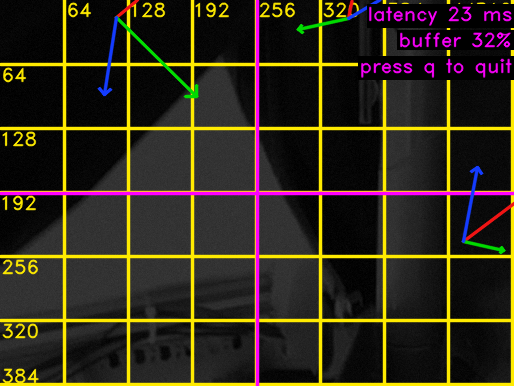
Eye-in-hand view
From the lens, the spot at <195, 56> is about 15 cm away.
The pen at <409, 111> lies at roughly 13 cm from the camera.
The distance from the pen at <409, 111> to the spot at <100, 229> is 56 cm.
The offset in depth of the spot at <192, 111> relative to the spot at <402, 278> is 48 cm.
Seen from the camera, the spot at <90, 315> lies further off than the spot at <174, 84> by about 59 cm.
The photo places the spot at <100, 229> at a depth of 68 cm.
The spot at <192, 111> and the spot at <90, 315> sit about 22 cm from each other.
